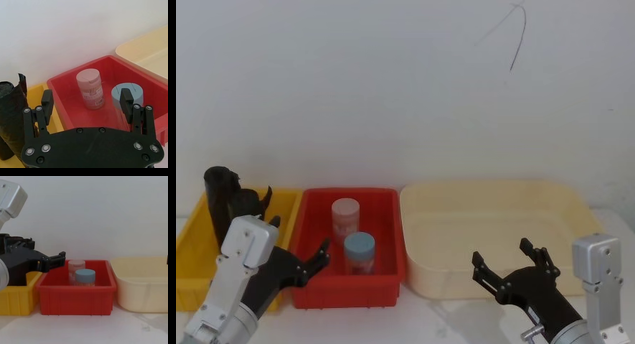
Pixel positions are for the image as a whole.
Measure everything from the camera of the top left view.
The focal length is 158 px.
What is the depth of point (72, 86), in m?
0.416
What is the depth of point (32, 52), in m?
0.358
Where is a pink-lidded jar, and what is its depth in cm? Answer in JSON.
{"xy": [89, 86], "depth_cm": 33.2}
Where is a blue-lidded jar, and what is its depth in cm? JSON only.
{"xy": [114, 99], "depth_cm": 26.3}
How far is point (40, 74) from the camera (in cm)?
38.4
